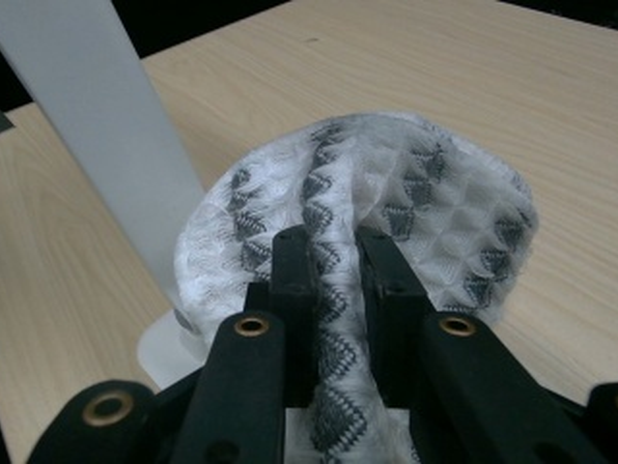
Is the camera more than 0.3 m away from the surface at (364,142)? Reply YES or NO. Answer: NO
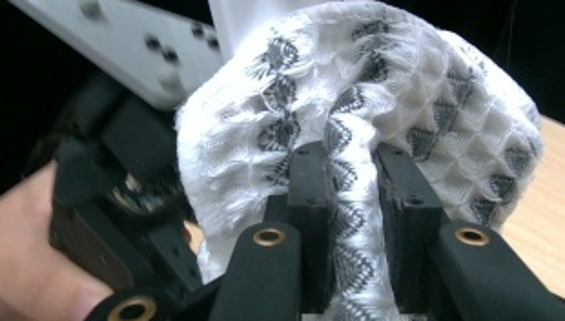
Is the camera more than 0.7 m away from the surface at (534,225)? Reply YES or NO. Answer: NO
